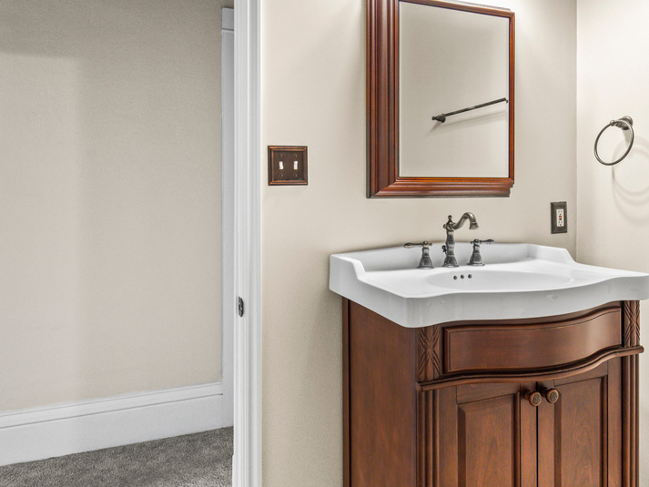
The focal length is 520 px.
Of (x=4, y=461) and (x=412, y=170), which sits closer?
(x=412, y=170)

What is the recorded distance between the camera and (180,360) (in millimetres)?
2480

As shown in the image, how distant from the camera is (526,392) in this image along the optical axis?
1.22 metres

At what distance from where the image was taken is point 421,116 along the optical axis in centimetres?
164

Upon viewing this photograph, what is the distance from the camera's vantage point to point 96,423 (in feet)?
7.67

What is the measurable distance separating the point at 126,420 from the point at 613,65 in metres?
2.45

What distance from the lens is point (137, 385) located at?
2.41 metres

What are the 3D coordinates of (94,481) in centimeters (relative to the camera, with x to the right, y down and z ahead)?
(-90, 94, 207)

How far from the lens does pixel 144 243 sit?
7.83ft

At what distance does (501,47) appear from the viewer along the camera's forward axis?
1.75 meters

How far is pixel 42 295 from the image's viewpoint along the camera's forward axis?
2.23 m

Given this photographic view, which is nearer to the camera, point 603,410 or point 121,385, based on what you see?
point 603,410

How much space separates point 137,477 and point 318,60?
175 cm

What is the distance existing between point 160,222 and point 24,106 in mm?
711

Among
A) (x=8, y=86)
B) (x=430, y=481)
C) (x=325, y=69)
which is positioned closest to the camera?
(x=430, y=481)

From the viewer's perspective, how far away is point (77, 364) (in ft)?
7.55

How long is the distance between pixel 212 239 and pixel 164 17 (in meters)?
1.04

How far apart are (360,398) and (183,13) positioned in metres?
1.93

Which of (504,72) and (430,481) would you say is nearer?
(430,481)

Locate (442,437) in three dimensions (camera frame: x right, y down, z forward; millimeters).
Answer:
(269, 439, 1160)

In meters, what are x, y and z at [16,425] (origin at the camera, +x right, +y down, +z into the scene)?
(-1.29, 0.76, 2.21)

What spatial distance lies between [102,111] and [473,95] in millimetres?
1581

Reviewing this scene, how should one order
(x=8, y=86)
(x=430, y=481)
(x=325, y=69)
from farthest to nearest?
(x=8, y=86), (x=325, y=69), (x=430, y=481)
